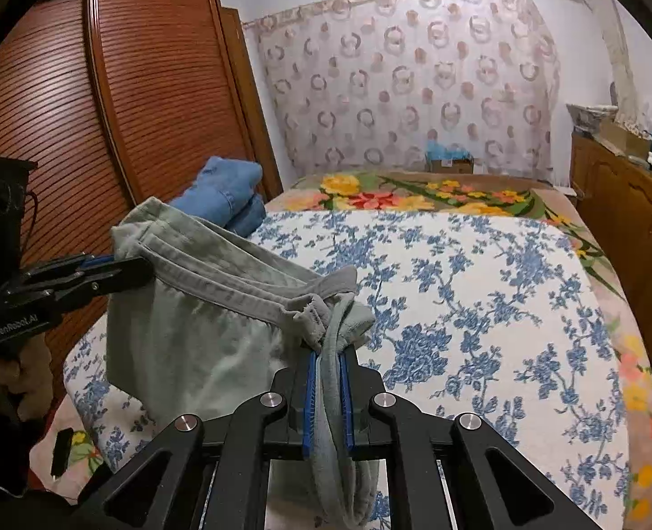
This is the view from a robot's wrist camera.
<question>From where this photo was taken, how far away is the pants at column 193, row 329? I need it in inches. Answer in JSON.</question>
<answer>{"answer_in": 6.1}</answer>
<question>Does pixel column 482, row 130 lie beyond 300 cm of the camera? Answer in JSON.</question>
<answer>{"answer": false}</answer>
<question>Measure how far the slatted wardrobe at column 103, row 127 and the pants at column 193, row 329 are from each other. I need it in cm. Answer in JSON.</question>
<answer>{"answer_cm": 97.2}</answer>
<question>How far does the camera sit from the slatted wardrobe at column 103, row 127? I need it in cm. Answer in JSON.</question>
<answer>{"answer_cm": 64.6}</answer>
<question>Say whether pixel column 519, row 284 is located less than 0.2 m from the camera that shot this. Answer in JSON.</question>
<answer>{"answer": false}</answer>
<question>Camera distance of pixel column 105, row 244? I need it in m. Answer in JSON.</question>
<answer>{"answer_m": 0.735}</answer>
